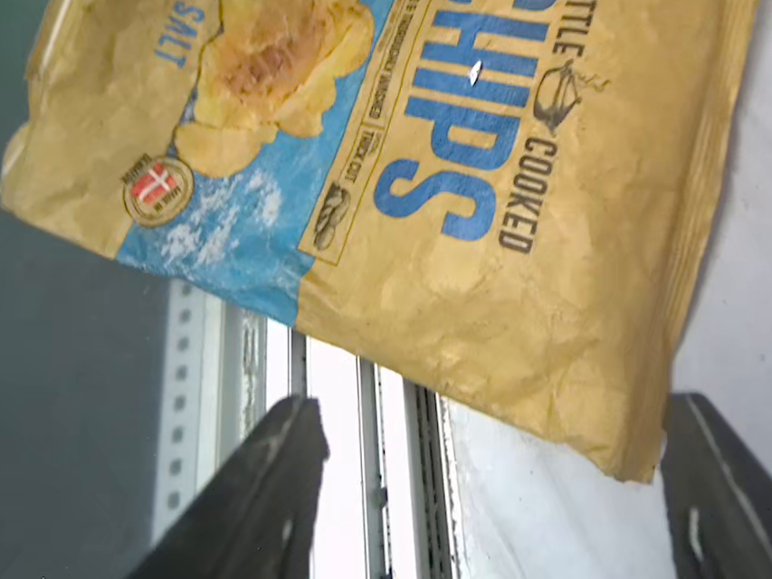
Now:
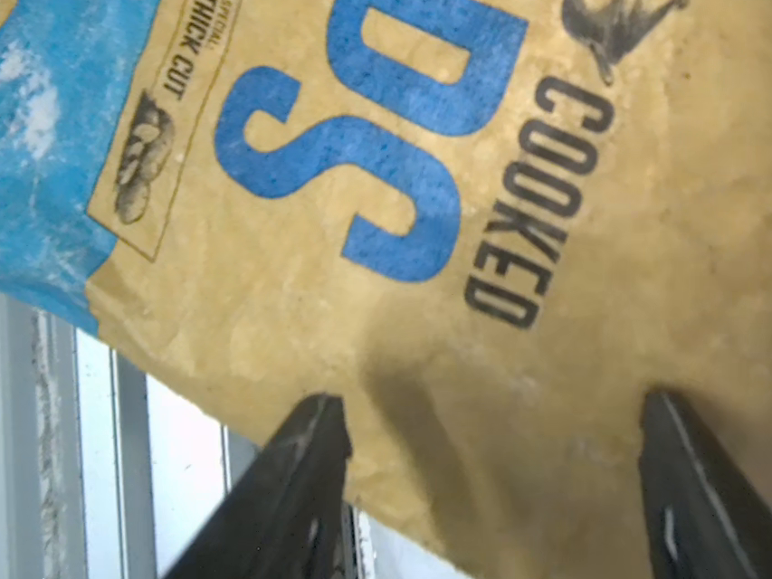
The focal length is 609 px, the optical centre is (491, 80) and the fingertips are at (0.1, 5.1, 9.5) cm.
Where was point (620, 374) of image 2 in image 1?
[572, 269]
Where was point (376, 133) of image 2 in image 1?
[456, 176]
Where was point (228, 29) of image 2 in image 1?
[379, 146]
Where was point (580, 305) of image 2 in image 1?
[551, 235]
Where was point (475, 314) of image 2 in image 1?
[504, 249]
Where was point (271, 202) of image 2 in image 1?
[403, 219]
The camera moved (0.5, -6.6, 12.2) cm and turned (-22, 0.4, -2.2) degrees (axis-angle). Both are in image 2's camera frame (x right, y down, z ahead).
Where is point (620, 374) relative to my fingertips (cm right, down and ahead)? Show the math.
In image 1: (572, 269)
Lens distortion: small
Corrected for the turn = (572, 269) rotated by (22, -0.4, 2.2) degrees = (562, 32)
Shift in y = 32 - 374 = -342 px
Pixels from centre = 32 - 80 = -48 px
Depth = (focal length × move down - pixels from centre × move ahead) / shift = (609 × (-6.6) - (-48) × 12.2) / (-342) = (-4019.4 - (-585.6)) / (-342) = -3433.8 / (-342) = 10.0 cm
Right of the camera ≈ 2.1 cm
Down from the camera ≈ 4.5 cm
Offset = (right, down, depth) - fingertips = (2.1, 4.5, 10.0) - (0.1, 5.1, 9.5) = (2.0, -0.6, 0.5) cm
Between the fingers? maybe
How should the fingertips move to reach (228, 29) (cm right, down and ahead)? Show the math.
In image 1: (379, 146)
Lens distortion: small
Corrected for the turn = (379, 146) rotated by (22, -0.4, 2.2) degrees = (373, -97)
Shift in x = 373 - 228 = 145 px
Pixels from centre = 373 - 491 = -118 px
Depth = (focal length × move right - pixels from centre × move ahead) / shift = (609 × 0.5 - (-118) × 12.2) / 145 = (304.5 - (-1439.6)) / 145 = 1744.1 / 145 = 12.0 cm
Right of the camera = (x - centre x) × depth / focal length = (228 - 491) × 12.0 / 609 = -5.2 cm
Down from the camera = (y - centre y) × depth / focal length = (29 - 80) × 12.0 / 609 = -1.0 cm
Offset = (right, down, depth) - fingertips = (-5.2, -1.0, 12.0) - (0.1, 5.1, 9.5) = (-5.3, -6.1, 2.5) cm
Between the fingers? no
